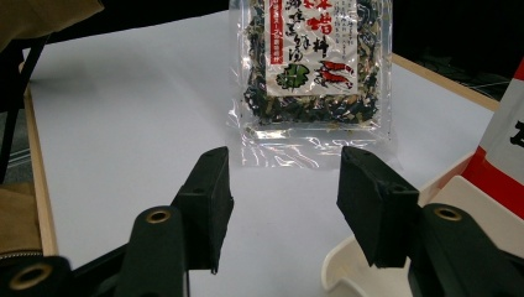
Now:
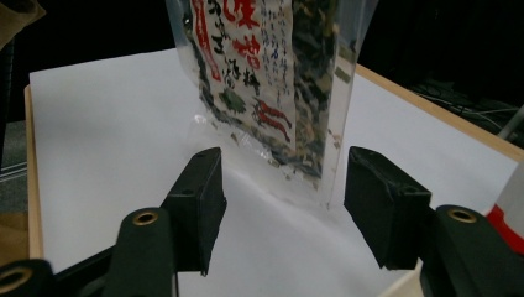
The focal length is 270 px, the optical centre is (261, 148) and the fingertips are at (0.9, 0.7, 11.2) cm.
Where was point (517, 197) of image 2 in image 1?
[494, 137]
